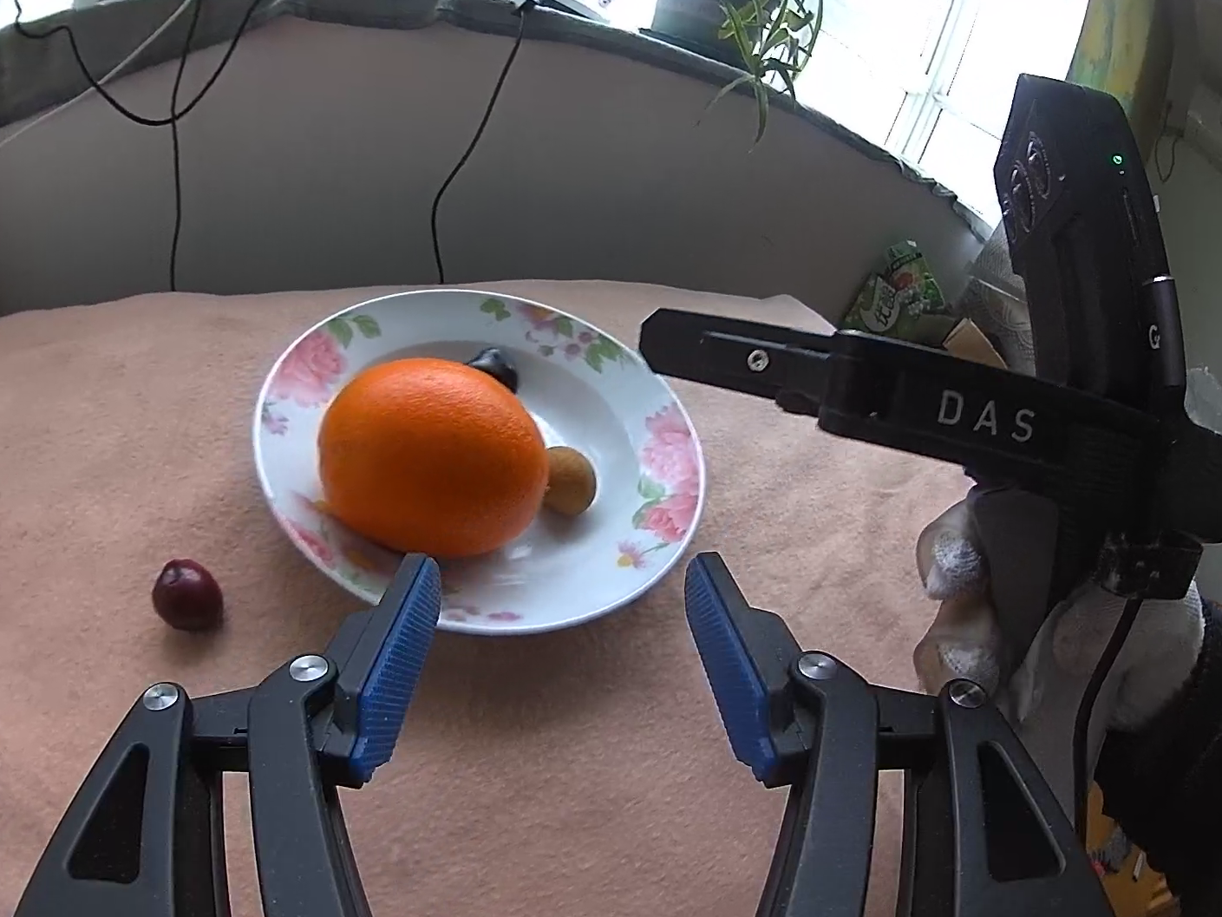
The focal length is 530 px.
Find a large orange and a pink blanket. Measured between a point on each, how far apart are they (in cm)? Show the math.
Large orange: at (431, 457), depth ≈ 14.7 cm
Pink blanket: at (565, 814), depth ≈ 12.7 cm
Offset across the image ≈ 11.2 cm
Depth offset = 14.7 − 12.7 = 2.0 cm
Straight-line distance = √(offset across the image² + depth offset²) = √(11.2² + 2.0²) = 11.4 cm
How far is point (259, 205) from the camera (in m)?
0.352
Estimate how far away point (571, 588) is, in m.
0.168
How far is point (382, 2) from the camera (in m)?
0.288
